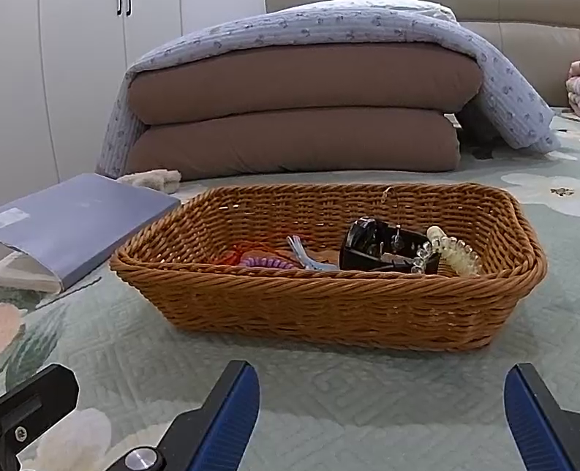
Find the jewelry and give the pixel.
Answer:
[409, 249]

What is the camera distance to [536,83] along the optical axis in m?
1.469

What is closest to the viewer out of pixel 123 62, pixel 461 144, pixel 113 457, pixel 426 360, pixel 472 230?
pixel 113 457

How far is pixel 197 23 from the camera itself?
2.036m

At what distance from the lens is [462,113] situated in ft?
2.503

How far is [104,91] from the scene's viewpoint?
5.234 ft

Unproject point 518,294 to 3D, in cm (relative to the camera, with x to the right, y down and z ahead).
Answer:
(12.3, 3.2, 22.0)

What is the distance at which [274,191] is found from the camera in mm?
431

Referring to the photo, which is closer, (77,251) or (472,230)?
(472,230)

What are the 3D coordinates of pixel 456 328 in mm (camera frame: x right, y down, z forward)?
(95, 54, 243)

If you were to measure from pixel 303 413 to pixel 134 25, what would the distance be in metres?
1.917

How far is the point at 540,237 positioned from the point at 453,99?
14.60 inches

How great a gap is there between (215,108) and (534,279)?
26.02 inches

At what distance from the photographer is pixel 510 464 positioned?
0.560 ft

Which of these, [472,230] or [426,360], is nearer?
[426,360]

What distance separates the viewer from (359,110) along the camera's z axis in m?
0.718

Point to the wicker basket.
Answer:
[328,271]

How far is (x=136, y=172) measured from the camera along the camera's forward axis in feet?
2.705

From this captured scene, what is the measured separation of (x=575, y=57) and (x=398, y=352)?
1684 millimetres
